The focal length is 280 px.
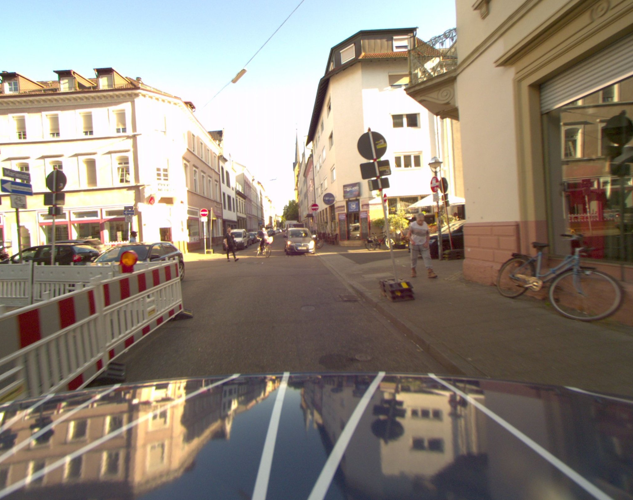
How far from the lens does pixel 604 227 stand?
4.63m

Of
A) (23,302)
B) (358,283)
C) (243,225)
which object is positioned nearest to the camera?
(23,302)

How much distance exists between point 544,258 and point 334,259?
984 cm

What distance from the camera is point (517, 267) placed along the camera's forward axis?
511 cm

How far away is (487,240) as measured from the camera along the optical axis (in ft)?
19.2

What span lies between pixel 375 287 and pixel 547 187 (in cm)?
405

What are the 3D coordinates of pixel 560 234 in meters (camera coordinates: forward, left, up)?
(4.88, -3.78, 0.27)

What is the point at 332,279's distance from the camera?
9.31m

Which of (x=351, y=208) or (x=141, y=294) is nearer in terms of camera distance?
(x=141, y=294)

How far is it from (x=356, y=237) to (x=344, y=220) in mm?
1821

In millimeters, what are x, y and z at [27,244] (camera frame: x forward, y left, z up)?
(17815, 20467, 348)

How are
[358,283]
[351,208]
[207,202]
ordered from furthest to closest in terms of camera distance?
1. [207,202]
2. [351,208]
3. [358,283]

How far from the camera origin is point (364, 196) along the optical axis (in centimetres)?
2006

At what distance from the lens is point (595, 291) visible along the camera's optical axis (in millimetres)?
4054

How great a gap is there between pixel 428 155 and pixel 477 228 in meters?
15.7

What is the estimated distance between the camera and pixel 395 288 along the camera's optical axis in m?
5.78

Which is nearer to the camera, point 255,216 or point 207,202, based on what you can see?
point 207,202

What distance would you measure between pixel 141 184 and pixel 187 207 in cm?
403

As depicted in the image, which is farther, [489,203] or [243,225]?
[243,225]

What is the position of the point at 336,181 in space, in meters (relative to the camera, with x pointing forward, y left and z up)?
(21.93, -1.38, 5.36)

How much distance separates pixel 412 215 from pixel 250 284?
15132 mm

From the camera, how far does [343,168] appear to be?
68.6 ft

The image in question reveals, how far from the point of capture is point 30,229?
57.6 ft
